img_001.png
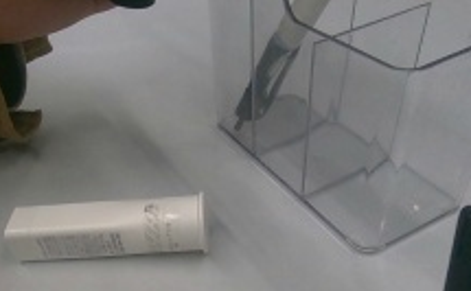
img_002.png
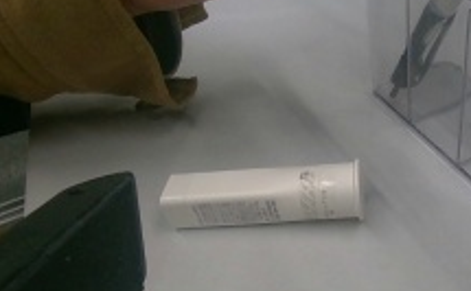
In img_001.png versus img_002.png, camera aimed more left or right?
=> Right
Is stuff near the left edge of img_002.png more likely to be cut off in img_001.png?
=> Yes
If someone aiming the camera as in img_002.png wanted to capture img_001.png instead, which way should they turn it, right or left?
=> Right
